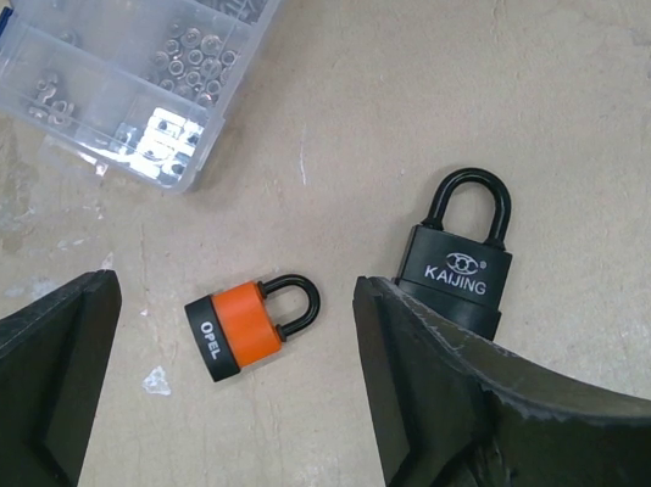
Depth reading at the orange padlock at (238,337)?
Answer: Close to 28.3cm.
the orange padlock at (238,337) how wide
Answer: Around 3.9cm, I'd say.
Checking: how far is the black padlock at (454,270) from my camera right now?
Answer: Looks like 27.0cm.
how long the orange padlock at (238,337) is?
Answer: It comes to about 7.2cm.
